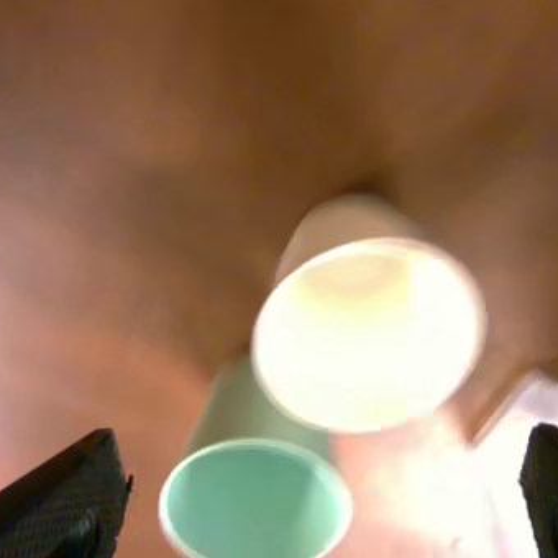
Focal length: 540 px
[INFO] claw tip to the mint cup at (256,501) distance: 18.7 centimetres
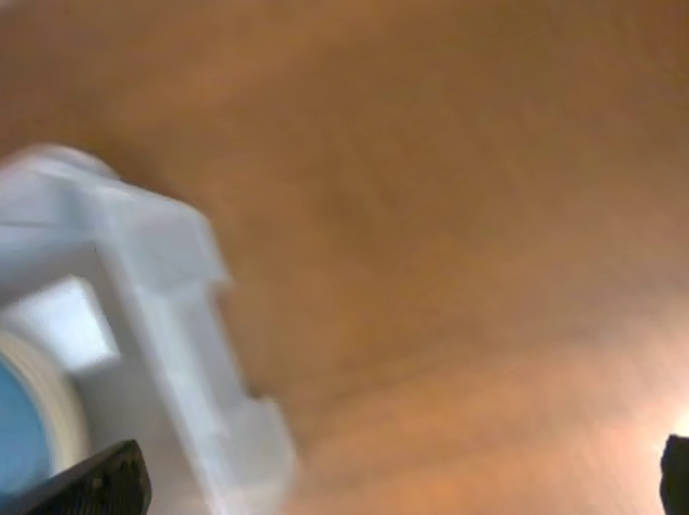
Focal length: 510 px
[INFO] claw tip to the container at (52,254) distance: 43.7 centimetres
